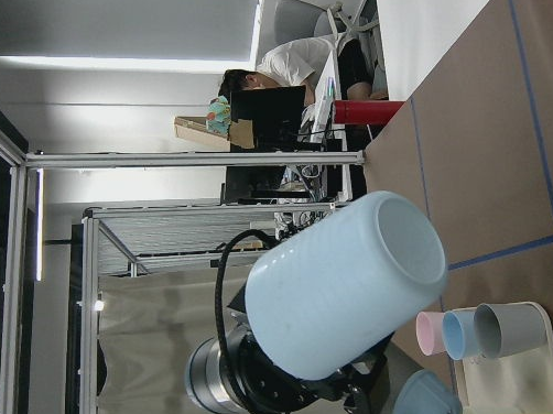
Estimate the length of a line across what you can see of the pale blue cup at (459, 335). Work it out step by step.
True size ≈ 7.4 cm
Endpoints: (456, 309), (463, 358)
Size in pixels = sqrt((463 - 456)^2 + (358 - 309)^2) = 49 px
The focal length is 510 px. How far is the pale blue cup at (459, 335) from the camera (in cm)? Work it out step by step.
Distance = focal length * true size / size in pixels = 510 * 7.4 / 49 = 77.0 cm
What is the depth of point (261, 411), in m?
0.43
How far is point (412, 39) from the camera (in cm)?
138.1
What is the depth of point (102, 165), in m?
1.35
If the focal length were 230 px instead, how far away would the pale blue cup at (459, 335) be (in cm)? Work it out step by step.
Distance = focal length * true size / size in pixels = 230 * 7.4 / 49 = 34.7 cm
